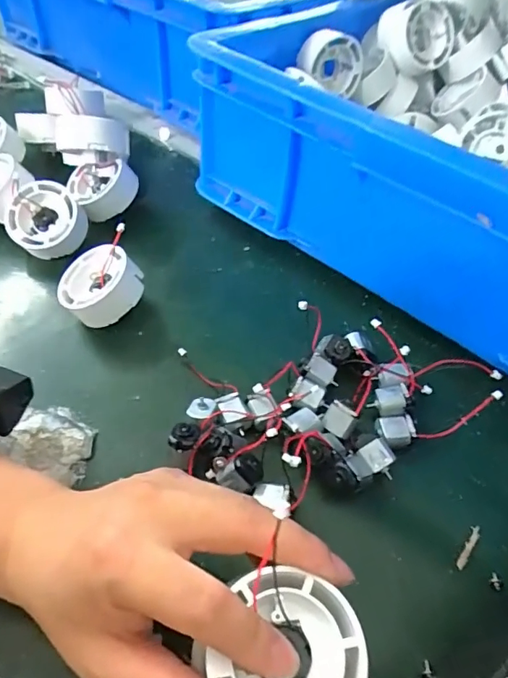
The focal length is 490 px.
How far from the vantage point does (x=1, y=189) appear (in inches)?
15.30

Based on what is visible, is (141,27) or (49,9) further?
(49,9)

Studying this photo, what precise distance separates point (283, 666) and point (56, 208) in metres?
0.35

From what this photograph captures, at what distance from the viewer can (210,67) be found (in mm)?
349

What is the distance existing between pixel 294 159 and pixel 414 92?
0.19 metres

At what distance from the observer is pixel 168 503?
18.5cm

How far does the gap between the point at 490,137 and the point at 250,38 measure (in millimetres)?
197

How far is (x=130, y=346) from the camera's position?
347 mm

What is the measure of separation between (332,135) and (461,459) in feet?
0.71

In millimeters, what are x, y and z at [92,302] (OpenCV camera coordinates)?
(-108, -25, 327)

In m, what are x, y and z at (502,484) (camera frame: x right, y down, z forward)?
(0.152, 0.089, 0.297)

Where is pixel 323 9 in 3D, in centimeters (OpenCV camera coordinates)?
(5.9, -28.3, 41.8)

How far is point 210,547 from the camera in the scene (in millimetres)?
179

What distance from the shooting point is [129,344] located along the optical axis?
34.8 centimetres

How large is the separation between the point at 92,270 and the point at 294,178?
162mm

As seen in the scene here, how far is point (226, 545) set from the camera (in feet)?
0.59

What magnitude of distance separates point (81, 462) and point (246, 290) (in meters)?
0.18

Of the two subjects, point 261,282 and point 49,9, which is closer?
point 261,282

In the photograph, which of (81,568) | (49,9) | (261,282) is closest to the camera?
(81,568)

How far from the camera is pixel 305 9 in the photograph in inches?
15.89

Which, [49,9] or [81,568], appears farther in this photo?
[49,9]

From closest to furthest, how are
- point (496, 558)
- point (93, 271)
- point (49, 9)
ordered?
point (496, 558), point (93, 271), point (49, 9)

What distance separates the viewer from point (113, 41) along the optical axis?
0.56 metres
